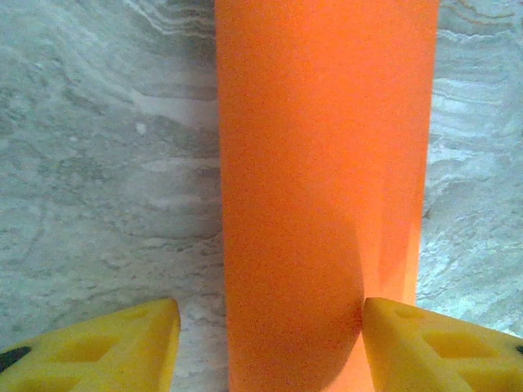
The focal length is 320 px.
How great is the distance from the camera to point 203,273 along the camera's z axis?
96 mm

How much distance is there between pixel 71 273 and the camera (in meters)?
0.080

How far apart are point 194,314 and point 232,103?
6.4 cm

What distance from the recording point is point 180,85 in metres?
0.080

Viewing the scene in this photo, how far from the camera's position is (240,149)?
0.291 ft

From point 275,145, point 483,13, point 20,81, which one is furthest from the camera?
point 483,13

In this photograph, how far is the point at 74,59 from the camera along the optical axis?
69mm

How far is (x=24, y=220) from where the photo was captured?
0.239 feet

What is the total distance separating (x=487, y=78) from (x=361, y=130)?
0.078m

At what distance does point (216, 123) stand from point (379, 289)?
0.260ft

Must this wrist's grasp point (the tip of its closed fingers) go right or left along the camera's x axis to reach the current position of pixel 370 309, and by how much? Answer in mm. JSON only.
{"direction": "right", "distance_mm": 27}

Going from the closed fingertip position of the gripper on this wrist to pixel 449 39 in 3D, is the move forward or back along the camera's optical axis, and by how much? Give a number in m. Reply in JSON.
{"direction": "forward", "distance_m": 0.021}

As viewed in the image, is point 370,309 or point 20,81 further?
point 370,309

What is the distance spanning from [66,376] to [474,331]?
83mm

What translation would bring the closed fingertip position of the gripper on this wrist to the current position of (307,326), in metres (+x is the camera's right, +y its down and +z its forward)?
(0.012, 0.005, 0.004)

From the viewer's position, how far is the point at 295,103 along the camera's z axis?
8.4 centimetres

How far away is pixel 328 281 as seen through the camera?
97 mm

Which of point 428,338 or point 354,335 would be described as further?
point 354,335

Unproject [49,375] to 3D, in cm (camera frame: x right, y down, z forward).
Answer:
(-4.0, 3.3, 5.9)

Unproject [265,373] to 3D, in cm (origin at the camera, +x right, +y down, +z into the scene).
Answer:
(0.0, 5.6, 10.0)

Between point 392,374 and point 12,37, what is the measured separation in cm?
10.9

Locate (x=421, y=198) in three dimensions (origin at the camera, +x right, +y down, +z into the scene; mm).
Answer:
(61, 1, 124)

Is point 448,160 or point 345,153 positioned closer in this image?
point 345,153

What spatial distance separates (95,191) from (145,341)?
3.7cm

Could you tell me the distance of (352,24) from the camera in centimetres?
8.4

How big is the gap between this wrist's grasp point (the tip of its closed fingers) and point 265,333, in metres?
0.009

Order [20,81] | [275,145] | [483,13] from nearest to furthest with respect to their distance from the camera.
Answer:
[20,81] < [275,145] < [483,13]
